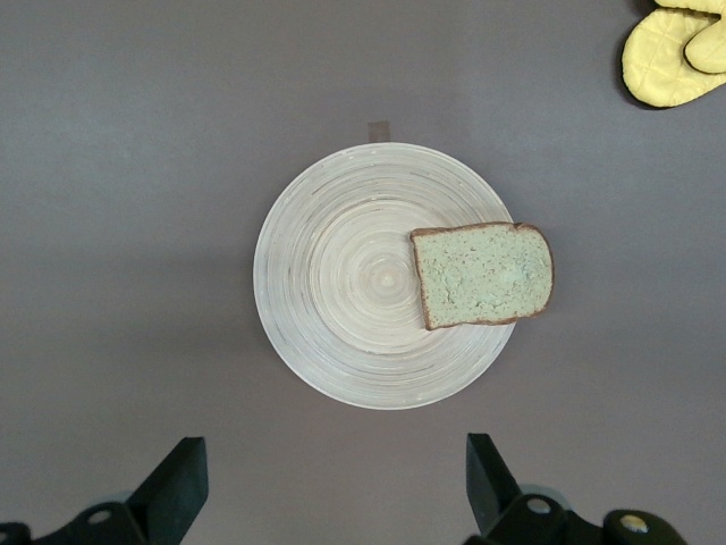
### What is the depth value of pixel (462, 287) in millimeters?
Maybe 482 millimetres.

### Please tell me the depth of pixel (670, 341) as seen from the camera. Use millimeters.
About 529 millimetres from the camera.

### Distance of pixel (293, 38) from the lens in millimeters?
Its depth is about 481 millimetres.

### distance pixel (547, 142) and pixel (670, 341)
Use millimeters.
Approximately 285 millimetres.

### Give me the direct distance from pixel (602, 23) to pixel (462, 287). Use millimeters.
Just about 321 millimetres.

### how far away is pixel (567, 276) from the camera in this shot
Use millimeters.
About 520 millimetres.

### Say the depth of pixel (547, 142). Use millimeters.
493 millimetres from the camera.

### Give me the direct distance from pixel (293, 38) to pixel (630, 229). Use millimeters.
approx 440 millimetres

